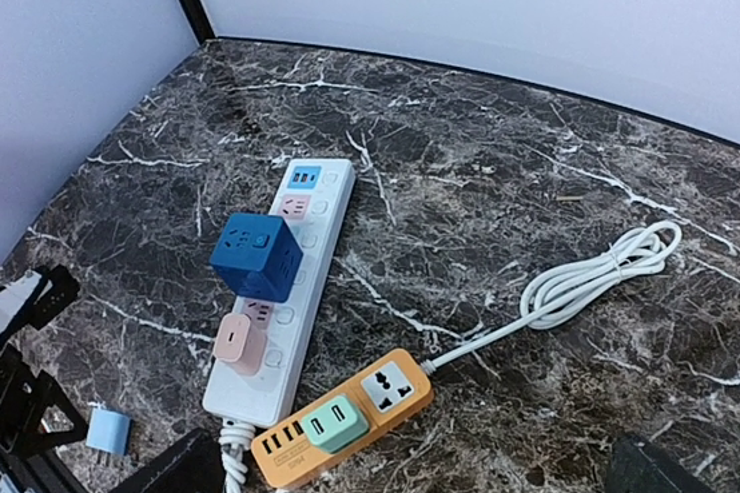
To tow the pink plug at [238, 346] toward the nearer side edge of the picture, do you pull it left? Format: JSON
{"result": "yes"}
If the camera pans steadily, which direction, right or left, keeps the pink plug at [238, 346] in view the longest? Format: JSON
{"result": "left"}
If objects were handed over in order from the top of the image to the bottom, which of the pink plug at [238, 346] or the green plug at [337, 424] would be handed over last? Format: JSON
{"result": "the green plug"}
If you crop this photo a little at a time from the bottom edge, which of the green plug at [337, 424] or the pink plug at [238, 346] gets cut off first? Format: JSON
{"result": "the green plug"}
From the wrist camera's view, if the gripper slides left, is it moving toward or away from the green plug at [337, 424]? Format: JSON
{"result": "toward"}
